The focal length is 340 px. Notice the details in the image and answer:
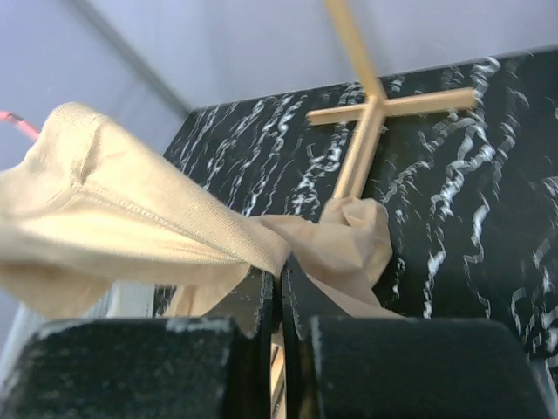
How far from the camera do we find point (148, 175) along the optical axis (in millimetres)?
138

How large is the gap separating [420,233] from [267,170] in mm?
311

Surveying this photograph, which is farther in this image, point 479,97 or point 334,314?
point 479,97

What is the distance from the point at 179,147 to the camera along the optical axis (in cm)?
87.2

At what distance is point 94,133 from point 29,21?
2.479 ft

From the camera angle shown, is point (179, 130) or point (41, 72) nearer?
point (41, 72)

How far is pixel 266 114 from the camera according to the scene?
0.74m

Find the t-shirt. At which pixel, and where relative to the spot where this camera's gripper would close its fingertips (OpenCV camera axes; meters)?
(174, 236), offset (-0.041, -0.010, -0.013)

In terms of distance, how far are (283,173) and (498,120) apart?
0.33 m

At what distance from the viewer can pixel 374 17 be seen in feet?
1.72

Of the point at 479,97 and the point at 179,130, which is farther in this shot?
the point at 179,130

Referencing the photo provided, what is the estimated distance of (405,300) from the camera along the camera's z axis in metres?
0.38

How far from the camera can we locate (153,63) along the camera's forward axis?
833 millimetres

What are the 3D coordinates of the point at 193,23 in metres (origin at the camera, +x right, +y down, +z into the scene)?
(-0.178, -0.378, 0.674)

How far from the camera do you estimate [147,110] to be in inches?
34.67

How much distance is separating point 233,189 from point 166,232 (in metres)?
0.52

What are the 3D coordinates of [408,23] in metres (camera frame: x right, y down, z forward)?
(0.191, -0.288, 0.512)

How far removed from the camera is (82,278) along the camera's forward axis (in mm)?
190
